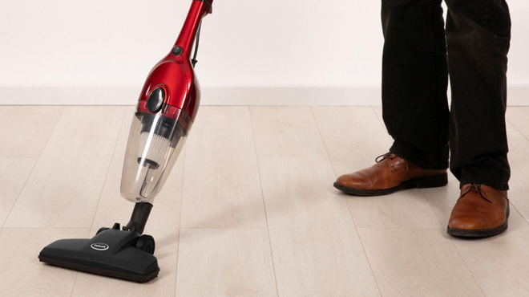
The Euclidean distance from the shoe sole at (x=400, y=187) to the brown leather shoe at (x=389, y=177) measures 0.04 metres.
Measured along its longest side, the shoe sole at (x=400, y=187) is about 0.28 metres.
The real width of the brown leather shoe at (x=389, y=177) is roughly 0.10 metres.
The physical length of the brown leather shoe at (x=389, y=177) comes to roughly 0.27 metres.
